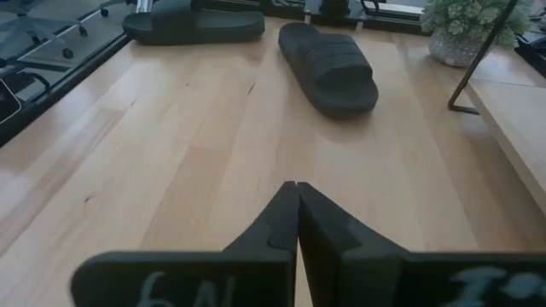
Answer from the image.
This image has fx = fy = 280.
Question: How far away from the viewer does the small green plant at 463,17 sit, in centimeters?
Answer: The depth of the small green plant at 463,17 is 39.5 cm.

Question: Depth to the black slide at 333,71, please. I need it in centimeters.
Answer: The black slide at 333,71 sits 33.9 cm from the camera.

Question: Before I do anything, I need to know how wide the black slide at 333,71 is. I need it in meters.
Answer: The true width of the black slide at 333,71 is 0.088 m.

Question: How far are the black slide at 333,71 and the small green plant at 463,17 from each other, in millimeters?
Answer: The actual distance between the black slide at 333,71 and the small green plant at 463,17 is close to 227 mm.

